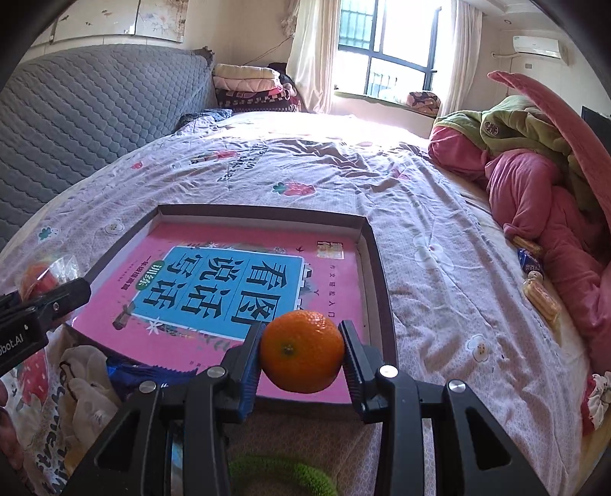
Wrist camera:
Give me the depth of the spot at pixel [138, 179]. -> 41.1 cm.
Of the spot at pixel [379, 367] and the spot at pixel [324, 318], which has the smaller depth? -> The spot at pixel [379, 367].
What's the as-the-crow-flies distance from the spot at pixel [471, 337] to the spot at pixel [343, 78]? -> 344.7 cm.
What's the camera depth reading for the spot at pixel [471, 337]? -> 18.6 cm.
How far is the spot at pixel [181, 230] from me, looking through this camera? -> 29.5 cm.
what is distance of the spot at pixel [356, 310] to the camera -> 20.4 cm.
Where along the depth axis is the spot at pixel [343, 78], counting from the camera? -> 238.6 cm.
